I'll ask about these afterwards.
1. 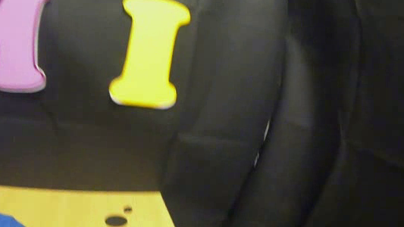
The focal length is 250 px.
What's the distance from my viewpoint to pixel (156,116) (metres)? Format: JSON {"value_m": 0.61}
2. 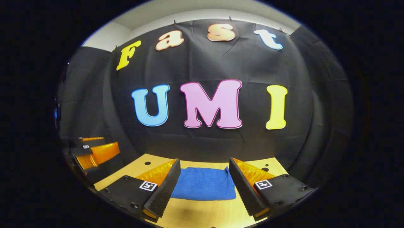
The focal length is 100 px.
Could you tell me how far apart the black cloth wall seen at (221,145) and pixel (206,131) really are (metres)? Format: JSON {"value_m": 0.15}
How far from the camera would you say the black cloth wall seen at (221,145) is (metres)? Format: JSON {"value_m": 0.62}
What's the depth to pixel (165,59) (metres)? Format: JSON {"value_m": 0.57}
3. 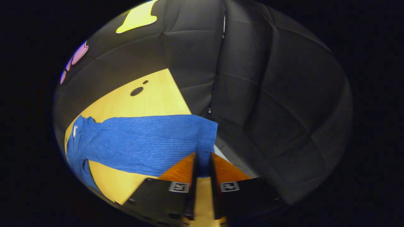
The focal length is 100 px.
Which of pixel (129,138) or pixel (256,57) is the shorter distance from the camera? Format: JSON {"value": "pixel (129,138)"}
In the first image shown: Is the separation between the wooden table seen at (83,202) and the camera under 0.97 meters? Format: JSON {"value": true}
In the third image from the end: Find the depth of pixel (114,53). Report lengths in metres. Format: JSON {"value_m": 0.53}
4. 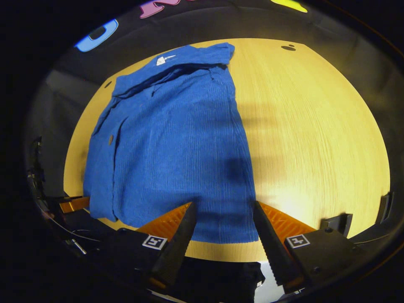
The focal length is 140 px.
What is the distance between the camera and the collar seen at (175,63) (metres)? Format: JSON {"value_m": 0.24}
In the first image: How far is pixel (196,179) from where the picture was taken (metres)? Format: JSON {"value_m": 0.71}
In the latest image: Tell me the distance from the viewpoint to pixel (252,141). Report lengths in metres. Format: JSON {"value_m": 0.18}
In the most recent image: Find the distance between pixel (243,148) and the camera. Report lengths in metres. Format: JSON {"value_m": 0.17}
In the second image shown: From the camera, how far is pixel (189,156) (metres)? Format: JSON {"value_m": 0.69}
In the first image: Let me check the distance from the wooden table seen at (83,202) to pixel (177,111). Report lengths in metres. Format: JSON {"value_m": 0.37}
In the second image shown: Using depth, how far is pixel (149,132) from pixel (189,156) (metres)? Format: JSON {"value_m": 0.37}
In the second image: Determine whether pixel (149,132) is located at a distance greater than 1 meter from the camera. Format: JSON {"value": false}
